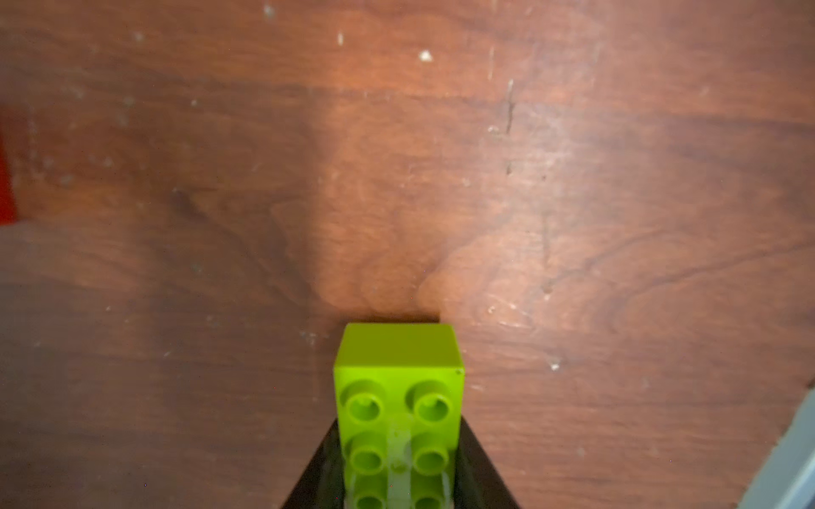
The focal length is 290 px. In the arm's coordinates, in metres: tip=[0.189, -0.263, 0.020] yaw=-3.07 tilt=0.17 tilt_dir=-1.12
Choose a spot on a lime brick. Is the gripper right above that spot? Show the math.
Lime brick: pixel (399, 387)
Where the gripper would land: (402, 424)
Error right in the image ≈ 0.001 m
Error up in the image ≈ 0.027 m
Image right, in the arm's axes = (cos(yaw), sin(yaw)) = (cos(-3.07), sin(-3.07)) = (-0.997, -0.072)
Image up, in the arm's axes = (-sin(yaw), cos(yaw)) = (0.072, -0.997)
Move = error right * image right + error up * image up = 0.001 * (-0.997, -0.072) + 0.027 * (0.072, -0.997) = (0.001, -0.027) m
Target = tip + move = (0.189, -0.263) + (0.001, -0.027) = (0.190, -0.290) m
Length of the move = sqrt(0.001^2 + (-0.027)^2) = 0.027 m
Lined up (within 0.02 m)? 0.027 >= 0.02, so no
